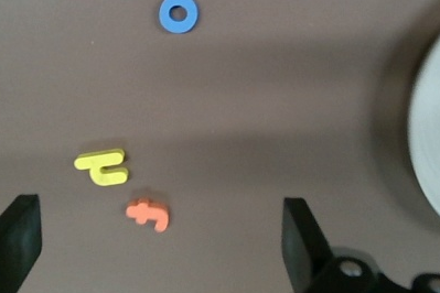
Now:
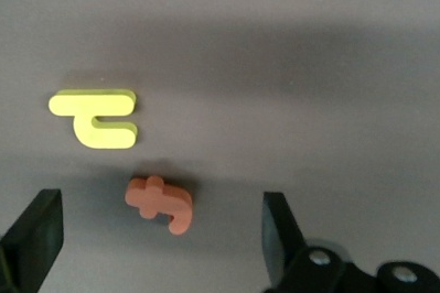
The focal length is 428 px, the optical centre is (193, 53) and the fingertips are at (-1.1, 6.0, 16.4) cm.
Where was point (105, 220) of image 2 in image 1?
[113, 227]
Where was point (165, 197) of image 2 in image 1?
[151, 209]
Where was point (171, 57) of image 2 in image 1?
[141, 127]
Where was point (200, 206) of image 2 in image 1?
[174, 212]
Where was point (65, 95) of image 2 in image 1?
[82, 157]
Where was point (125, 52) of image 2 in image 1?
[114, 127]
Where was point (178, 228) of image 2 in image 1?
[160, 228]
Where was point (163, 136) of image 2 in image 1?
[144, 173]
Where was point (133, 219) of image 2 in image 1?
[132, 225]
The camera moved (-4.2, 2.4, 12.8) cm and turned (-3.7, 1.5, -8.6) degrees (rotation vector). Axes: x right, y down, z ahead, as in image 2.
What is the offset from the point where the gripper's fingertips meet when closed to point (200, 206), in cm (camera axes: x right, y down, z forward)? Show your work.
In image 1: (174, 212)
Lens distortion: small
Corrected for the turn = (174, 212) rotated by (3.7, -1.5, 8.6) degrees = (142, 176)
Shift in x = 142 - 200 = -58 px
Pixels from centre = 142 - 193 = -51 px
Depth = (focal length · move right - pixels from centre · move ahead) / shift = (428 · (-4.2) - (-51) · 12.8) / (-58) = (-1797.6 - (-652.8)) / (-58) = -1144.8 / (-58) = 19.7 cm
Right of the camera = (x - centre x) · depth / focal length = (200 - 193) · 19.7 / 428 = 0.3 cm
Down from the camera = (y - centre y) · depth / focal length = (206 - 53) · 19.7 / 428 = 7.0 cm
From the fingertips = (right, down, depth) - fingertips = (0.3, 7.0, 19.7) - (-1.1, 6.0, 16.4) = (1.4, 1.0, 3.3) cm
Between the fingers? no
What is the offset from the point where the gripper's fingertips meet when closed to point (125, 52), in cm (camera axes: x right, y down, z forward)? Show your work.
In image 1: (114, 127)
Lens distortion: small
Corrected for the turn = (114, 127) rotated by (3.7, -1.5, 8.6) degrees = (95, 86)
Shift in y = 86 - 52 = 34 px
Pixels from centre = 86 - 53 = 33 px
Depth = (focal length · move down - pixels from centre · move ahead) / shift = (428 · 2.4 - 33 · 12.8) / 34 = (1027.2 - 422.4) / 34 = 604.8 / 34 = 17.8 cm
Right of the camera = (x - centre x) · depth / focal length = (125 - 193) · 17.8 / 428 = -2.8 cm
Down from the camera = (y - centre y) · depth / focal length = (52 - 53) · 17.8 / 428 = 0.0 cm
From the fingertips = (right, down, depth) - fingertips = (-2.8, 0.0, 17.8) - (-1.1, 6.0, 16.4) = (-1.7, -6.0, 1.4) cm
Between the fingers? no
